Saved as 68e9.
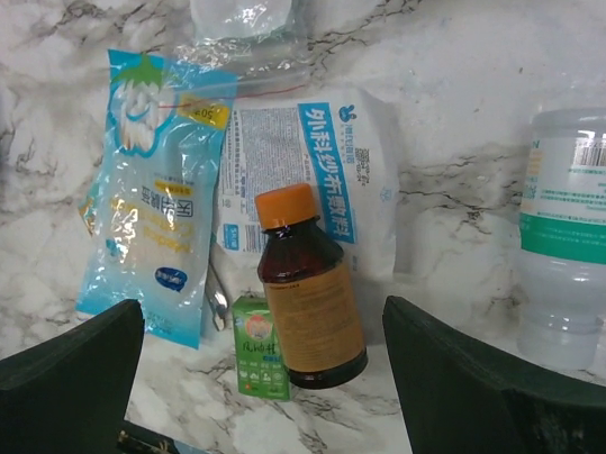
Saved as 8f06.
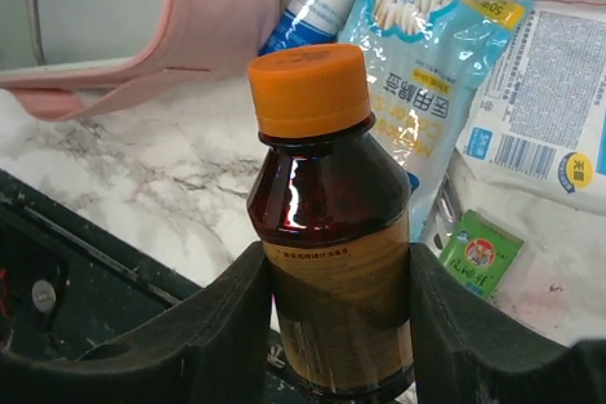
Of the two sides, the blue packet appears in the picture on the right.
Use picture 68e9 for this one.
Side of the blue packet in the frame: left.
